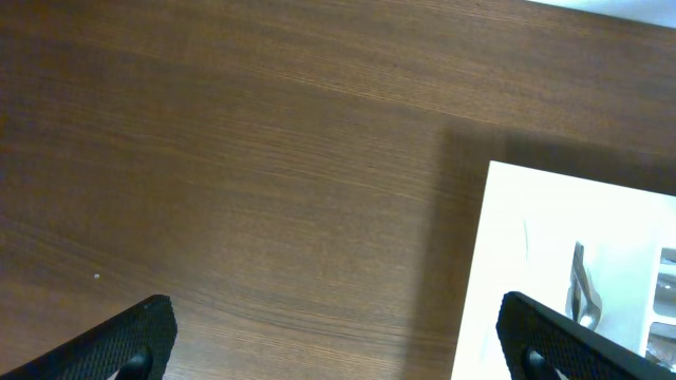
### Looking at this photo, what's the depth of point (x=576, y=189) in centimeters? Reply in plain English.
Point (x=576, y=189) is at a depth of 33.8 cm.

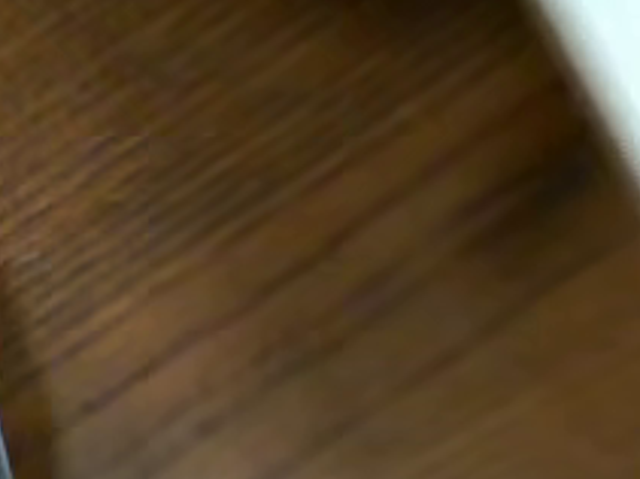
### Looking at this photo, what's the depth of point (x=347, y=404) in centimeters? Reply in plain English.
Point (x=347, y=404) is at a depth of 12.8 cm.

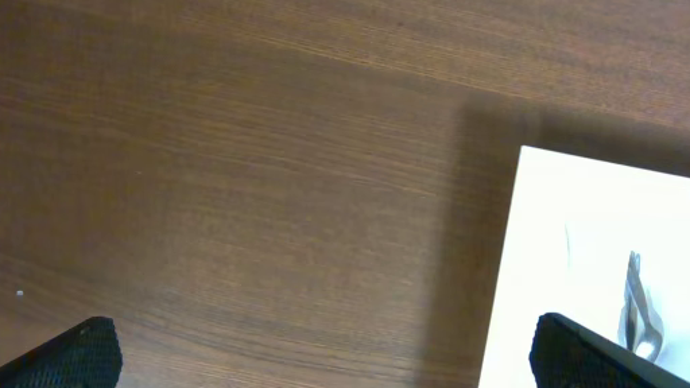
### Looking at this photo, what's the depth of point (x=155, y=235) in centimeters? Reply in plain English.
Point (x=155, y=235) is at a depth of 37.4 cm.

